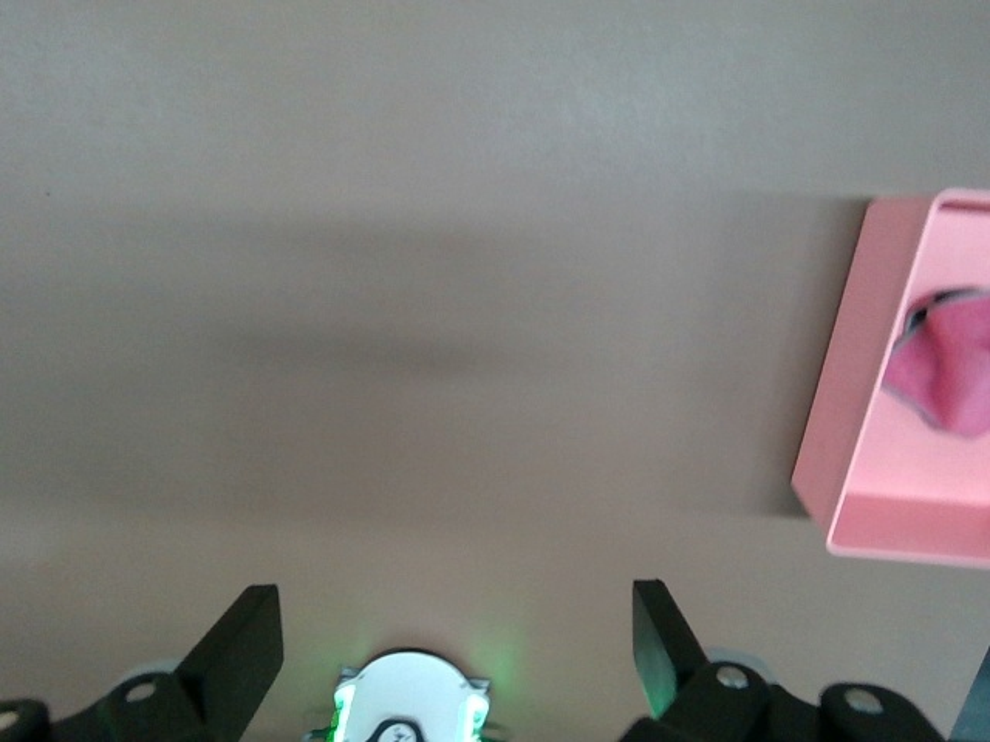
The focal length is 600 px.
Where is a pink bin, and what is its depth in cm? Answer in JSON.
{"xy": [894, 487], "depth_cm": 63.3}
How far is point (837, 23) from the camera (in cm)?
49.4
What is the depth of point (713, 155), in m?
0.531
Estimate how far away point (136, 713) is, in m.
0.097
